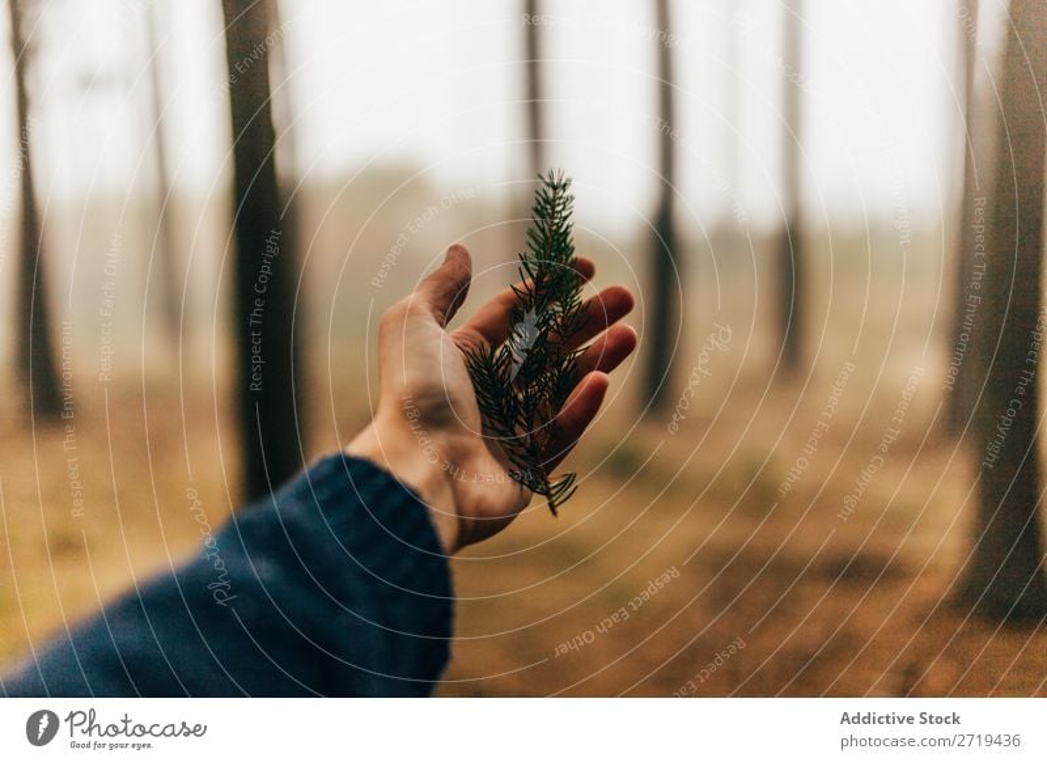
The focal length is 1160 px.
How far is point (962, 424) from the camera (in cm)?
59.5
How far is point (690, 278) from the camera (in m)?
0.59
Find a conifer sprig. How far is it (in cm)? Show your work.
Location: (537, 346)
Edges: (521, 482), (555, 170)
Apparent span = √((555 − 521)² + (482 − 170)²) = 314 px
True span ≈ 15.5 cm
Distance from the camera = focal length × true span ÷ apparent span = 1160 × 15.5 ÷ 314 = 57.3 cm
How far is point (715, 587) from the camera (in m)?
0.59
